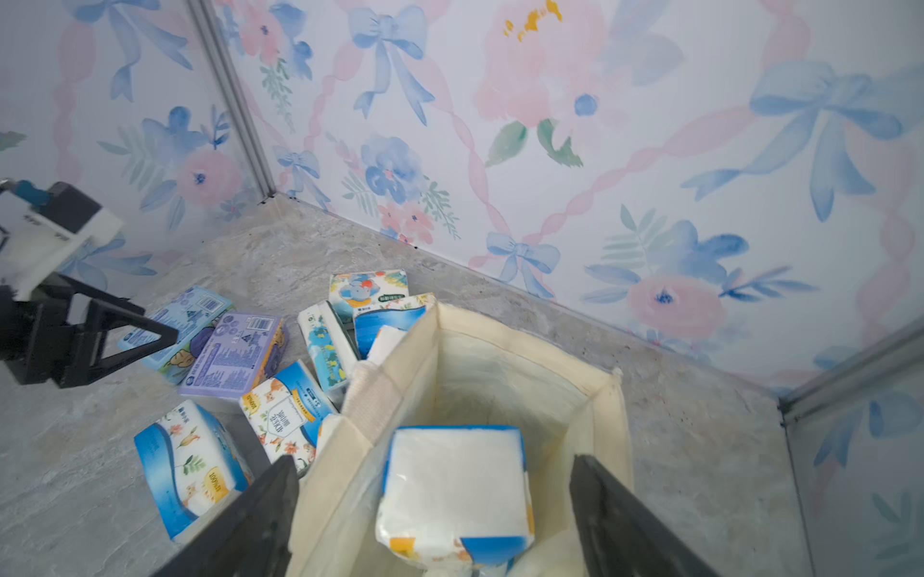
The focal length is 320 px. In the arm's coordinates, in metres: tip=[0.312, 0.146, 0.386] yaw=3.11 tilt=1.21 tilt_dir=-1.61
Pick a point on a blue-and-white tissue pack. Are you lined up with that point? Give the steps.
Blue-and-white tissue pack: at (454, 520)
Going straight down, the gripper lands at: (438, 538)
Error right in the picture: about 0.009 m
Error up in the picture: about 0.008 m
Picture right, in the arm's axes = (cos(yaw), sin(yaw)) = (cos(3.11), sin(3.11)) = (-1.000, 0.032)
Picture up, in the arm's axes = (-sin(yaw), cos(yaw)) = (-0.032, -1.000)
Move = error right * picture right + error up * picture up = 0.009 * (-1.000, 0.032) + 0.008 * (-0.032, -1.000) = (-0.009, -0.008) m
New position = tip + move = (0.312, 0.146) + (-0.009, -0.008) = (0.303, 0.138) m
Length of the move = sqrt((-0.009)^2 + (-0.008)^2) = 0.012 m
Lined up (within 0.02 m)? 0.012 < 0.02, so yes
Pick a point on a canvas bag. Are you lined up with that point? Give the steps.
Canvas bag: at (467, 371)
Going straight down, the gripper lands at: (438, 538)
Error right in the picture: about 0.024 m
Error up in the picture: about 0.122 m
Picture right, in the arm's axes = (cos(yaw), sin(yaw)) = (cos(3.11), sin(3.11)) = (-1.000, 0.032)
Picture up, in the arm's axes = (-sin(yaw), cos(yaw)) = (-0.032, -1.000)
Move = error right * picture right + error up * picture up = 0.024 * (-1.000, 0.032) + 0.122 * (-0.032, -1.000) = (-0.028, -0.121) m
New position = tip + move = (0.312, 0.146) + (-0.028, -0.121) = (0.284, 0.025) m
Length of the move = sqrt((-0.028)^2 + (-0.121)^2) = 0.124 m
Lined up (within 0.02 m)? 0.124 >= 0.02, so no
